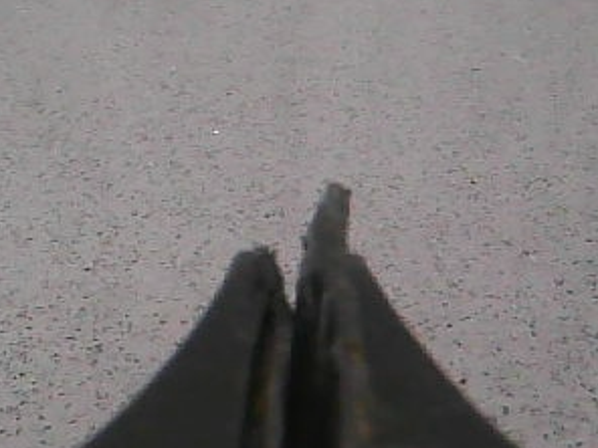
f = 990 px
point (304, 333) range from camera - 11.8 centimeters
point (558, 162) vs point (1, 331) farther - point (558, 162)
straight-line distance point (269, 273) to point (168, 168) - 42.3 centimeters
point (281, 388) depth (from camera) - 10.6 centimeters
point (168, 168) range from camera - 53.2 centimeters
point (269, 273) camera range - 11.6 centimeters
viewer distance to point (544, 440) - 35.3 centimeters
